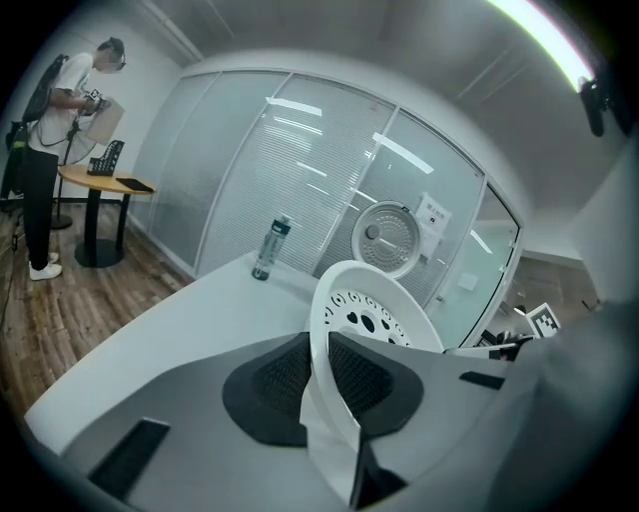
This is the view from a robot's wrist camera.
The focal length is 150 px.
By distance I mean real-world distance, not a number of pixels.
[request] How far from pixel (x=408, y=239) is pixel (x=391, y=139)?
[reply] 112.2 cm
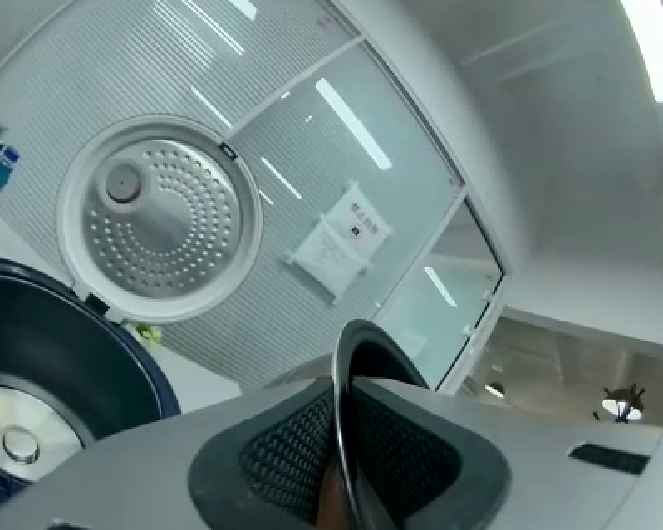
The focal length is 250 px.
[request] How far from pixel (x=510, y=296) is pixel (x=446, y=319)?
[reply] 72.2 cm
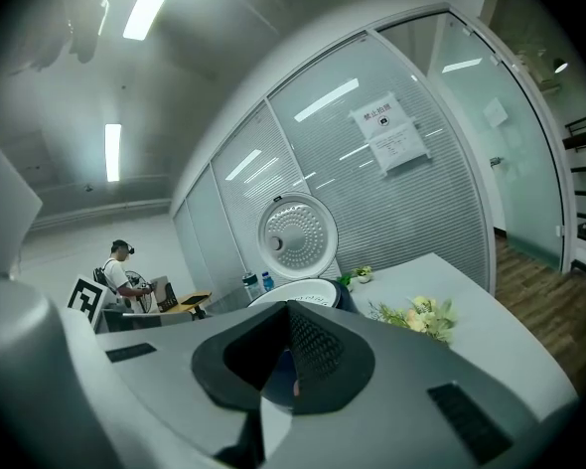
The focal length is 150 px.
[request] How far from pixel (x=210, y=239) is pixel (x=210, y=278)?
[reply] 79.2 cm
